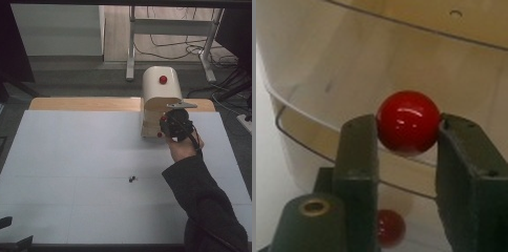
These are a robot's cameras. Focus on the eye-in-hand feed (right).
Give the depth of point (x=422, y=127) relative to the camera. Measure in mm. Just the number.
103
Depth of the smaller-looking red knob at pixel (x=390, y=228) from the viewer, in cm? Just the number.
16.9
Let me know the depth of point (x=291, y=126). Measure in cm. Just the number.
16.5
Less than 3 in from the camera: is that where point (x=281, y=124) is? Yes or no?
no
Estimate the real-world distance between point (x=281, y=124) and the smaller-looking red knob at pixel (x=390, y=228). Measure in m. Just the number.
0.066
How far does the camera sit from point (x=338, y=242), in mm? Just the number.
62
